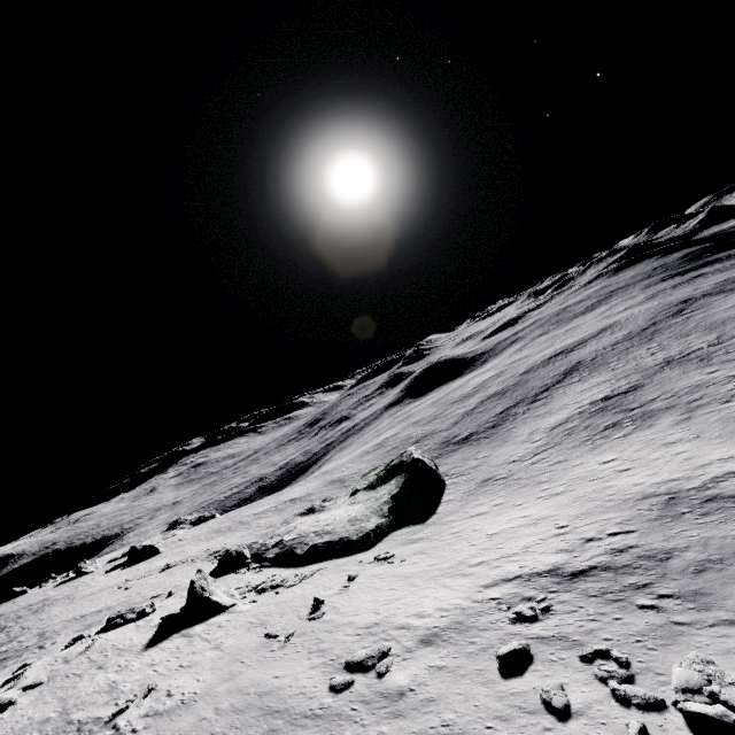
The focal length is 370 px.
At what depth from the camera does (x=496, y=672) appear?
13.4 metres

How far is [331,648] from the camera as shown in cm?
1777

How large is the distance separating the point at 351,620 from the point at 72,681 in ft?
51.0

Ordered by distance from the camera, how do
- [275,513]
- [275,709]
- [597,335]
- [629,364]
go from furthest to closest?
[597,335] > [275,513] > [629,364] > [275,709]

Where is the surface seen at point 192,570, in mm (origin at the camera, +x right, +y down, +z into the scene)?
(-20984, 24286, 44031)

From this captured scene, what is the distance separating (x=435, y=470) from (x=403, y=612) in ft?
97.4

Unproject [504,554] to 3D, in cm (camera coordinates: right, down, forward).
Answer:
(845, 1149, 2262)

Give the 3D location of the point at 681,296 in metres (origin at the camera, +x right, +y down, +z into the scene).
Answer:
(64.90, -14.59, 75.94)

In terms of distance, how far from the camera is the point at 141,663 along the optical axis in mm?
20484

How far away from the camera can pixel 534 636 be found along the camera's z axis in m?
14.8

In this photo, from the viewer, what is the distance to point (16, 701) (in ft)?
62.4

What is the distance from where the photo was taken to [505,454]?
47.7m

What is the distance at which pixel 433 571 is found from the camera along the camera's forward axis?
23750 millimetres

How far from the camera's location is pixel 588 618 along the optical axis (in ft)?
49.1

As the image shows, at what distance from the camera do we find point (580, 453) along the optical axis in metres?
35.9

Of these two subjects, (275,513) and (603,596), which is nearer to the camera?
(603,596)

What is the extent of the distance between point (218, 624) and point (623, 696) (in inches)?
874

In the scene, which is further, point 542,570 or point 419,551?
point 419,551

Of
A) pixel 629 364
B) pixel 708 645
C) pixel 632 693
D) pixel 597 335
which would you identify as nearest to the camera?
pixel 632 693

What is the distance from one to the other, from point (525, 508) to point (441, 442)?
3933 cm

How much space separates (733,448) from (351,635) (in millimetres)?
26752

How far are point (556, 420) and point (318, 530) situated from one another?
33318 millimetres

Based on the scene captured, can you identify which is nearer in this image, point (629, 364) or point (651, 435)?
point (651, 435)
